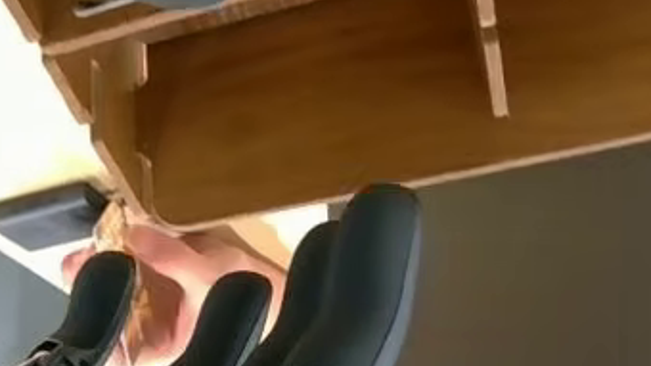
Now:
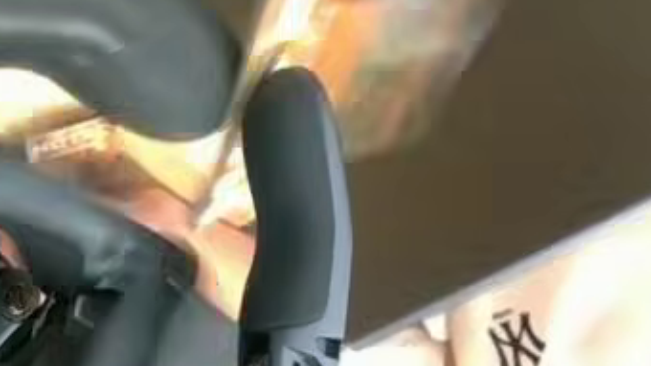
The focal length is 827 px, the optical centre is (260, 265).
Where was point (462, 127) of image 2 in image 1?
out of view
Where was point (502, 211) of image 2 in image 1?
out of view
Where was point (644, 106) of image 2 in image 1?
out of view
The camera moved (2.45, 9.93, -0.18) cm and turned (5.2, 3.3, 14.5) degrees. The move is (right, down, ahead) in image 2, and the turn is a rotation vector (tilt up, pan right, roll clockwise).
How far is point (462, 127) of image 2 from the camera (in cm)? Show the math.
In image 1: out of view, so can't triangulate
Estimated depth ≈ 29.3 cm
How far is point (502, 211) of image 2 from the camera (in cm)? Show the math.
In image 1: out of view, so can't triangulate
Estimated depth ≈ 26.4 cm
